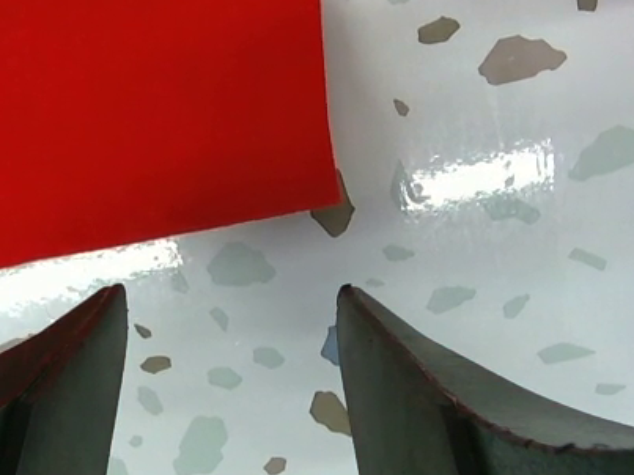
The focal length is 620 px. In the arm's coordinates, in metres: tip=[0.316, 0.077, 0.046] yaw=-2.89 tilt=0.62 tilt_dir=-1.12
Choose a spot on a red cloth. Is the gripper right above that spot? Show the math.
Red cloth: at (5, 52)
Spot straight below the gripper: (249, 255)
Error right in the picture ~ -0.068 m
Error up in the picture ~ 0.059 m
Picture right, in the arm's axes = (cos(yaw), sin(yaw)) = (cos(-2.89), sin(-2.89)) = (-0.969, -0.249)
Picture up, in the arm's axes = (-sin(yaw), cos(yaw)) = (0.249, -0.969)
Move = error right * picture right + error up * picture up = -0.068 * (-0.969, -0.249) + 0.059 * (0.249, -0.969) = (0.081, -0.040) m
Goal = tip + move = (0.316, 0.077) + (0.081, -0.040) = (0.397, 0.037) m
Distance to move = sqrt(0.081**2 + (-0.040)**2) = 0.090 m
Lined up (within 0.02 m)? 0.090 >= 0.02, so no
